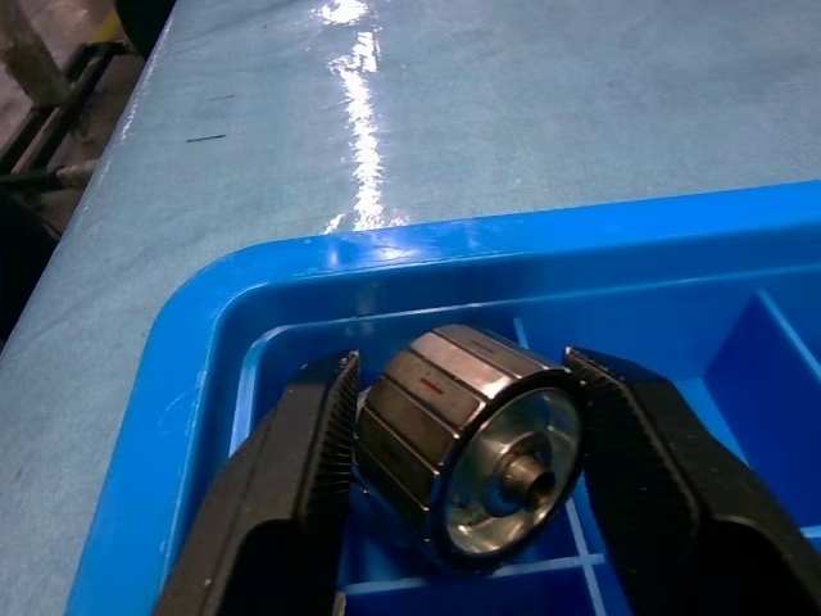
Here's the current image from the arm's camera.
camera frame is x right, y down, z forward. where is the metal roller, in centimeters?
(1.1, 1.8, 8.0)
